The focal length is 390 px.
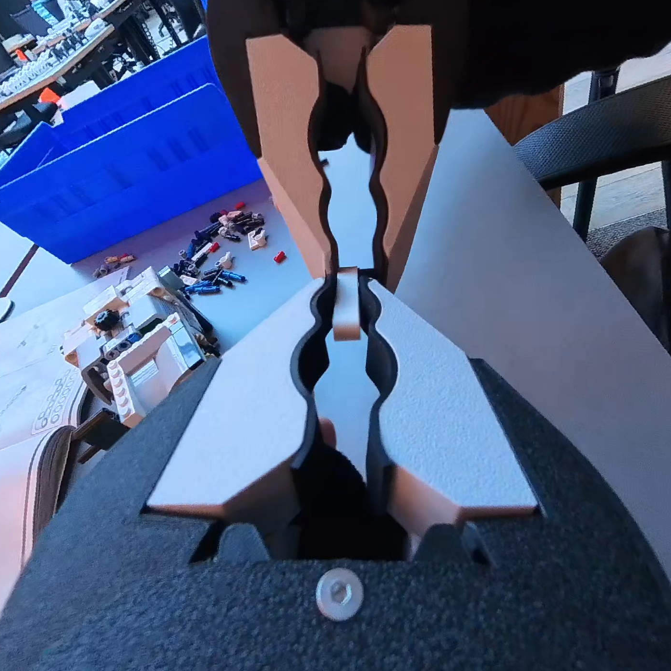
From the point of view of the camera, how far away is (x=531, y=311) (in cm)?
21.3

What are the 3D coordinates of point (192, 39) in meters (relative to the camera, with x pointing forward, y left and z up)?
(2.784, 1.035, 2.158)

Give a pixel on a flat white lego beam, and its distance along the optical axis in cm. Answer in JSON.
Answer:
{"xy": [346, 303], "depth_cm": 13.0}

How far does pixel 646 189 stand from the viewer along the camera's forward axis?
1.11m

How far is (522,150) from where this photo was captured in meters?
0.35

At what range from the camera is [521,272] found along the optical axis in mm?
230

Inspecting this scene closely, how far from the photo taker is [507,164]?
290mm

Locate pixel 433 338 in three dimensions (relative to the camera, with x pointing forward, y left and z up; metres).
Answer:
(0.103, -0.026, -0.001)

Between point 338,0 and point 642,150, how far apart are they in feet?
1.00

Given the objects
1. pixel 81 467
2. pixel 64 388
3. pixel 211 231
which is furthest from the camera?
pixel 211 231

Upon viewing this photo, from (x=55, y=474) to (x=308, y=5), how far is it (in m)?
0.30

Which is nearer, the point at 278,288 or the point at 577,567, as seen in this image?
the point at 577,567

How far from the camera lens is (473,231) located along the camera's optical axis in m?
0.26

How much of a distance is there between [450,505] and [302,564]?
0.085 ft

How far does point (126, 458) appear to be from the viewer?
0.07 meters

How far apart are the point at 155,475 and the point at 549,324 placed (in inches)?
7.94

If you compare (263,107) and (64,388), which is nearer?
(263,107)

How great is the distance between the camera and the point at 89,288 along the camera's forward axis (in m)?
0.42
